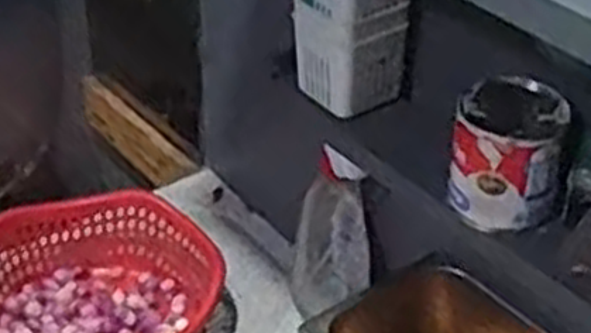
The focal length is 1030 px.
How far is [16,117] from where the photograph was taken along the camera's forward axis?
147.7 cm

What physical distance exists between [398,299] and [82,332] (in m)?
0.294

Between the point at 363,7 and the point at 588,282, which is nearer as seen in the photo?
the point at 588,282

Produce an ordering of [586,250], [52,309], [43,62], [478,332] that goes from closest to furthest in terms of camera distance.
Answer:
[586,250] < [478,332] < [52,309] < [43,62]

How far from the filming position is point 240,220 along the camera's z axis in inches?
45.79

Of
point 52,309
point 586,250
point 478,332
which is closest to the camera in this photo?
point 586,250

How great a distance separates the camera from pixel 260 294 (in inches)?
40.36

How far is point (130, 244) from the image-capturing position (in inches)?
41.21

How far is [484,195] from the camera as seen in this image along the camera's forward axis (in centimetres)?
69.3

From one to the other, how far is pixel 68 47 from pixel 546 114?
0.939 metres

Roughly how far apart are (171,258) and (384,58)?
0.360 m

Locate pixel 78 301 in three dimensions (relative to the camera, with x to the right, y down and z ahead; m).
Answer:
(-0.208, 0.129, 1.007)

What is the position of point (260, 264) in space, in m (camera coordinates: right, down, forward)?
(-0.036, 0.101, 1.068)

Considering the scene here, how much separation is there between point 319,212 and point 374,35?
0.752 feet

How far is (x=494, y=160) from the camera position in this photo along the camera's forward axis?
66.9cm

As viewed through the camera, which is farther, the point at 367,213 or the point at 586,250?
the point at 367,213

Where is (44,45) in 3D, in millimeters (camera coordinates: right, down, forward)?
(-354, -171, 1475)

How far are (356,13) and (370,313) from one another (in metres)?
0.268

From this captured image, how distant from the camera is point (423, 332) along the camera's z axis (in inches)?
34.22

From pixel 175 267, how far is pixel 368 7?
0.398 meters

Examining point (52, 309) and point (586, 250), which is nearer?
point (586, 250)

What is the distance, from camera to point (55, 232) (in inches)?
40.40

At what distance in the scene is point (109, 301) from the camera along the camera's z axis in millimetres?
1001
